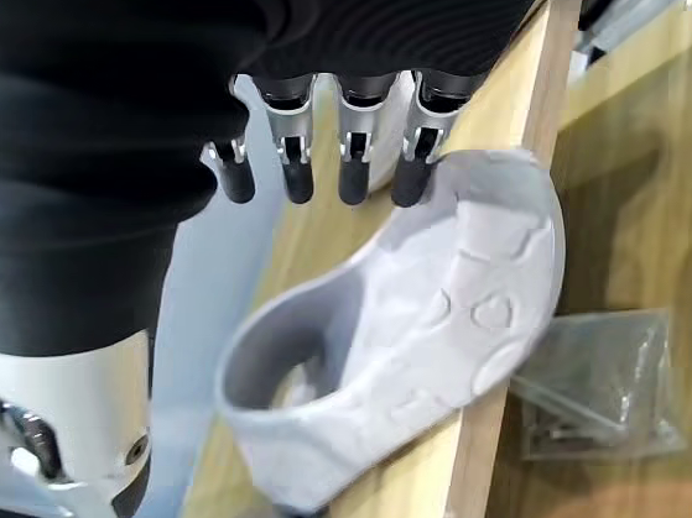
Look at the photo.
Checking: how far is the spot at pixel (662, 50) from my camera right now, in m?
0.349
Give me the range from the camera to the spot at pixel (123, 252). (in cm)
5.9
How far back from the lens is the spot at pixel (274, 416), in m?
0.156
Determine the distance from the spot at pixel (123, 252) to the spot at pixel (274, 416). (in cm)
11.7
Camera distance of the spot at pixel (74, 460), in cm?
7.4
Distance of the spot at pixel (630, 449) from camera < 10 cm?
No.
